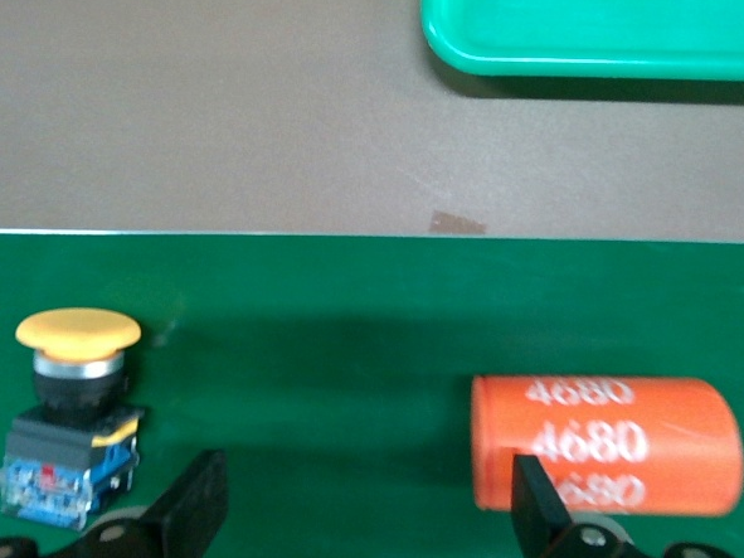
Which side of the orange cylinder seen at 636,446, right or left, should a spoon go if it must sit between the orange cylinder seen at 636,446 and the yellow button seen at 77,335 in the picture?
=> Left.
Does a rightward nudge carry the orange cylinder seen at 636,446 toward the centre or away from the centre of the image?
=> Away from the centre.
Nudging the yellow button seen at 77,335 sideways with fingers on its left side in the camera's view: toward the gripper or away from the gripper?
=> Toward the gripper.
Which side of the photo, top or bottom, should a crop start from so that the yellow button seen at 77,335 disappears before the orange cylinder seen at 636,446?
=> Top.
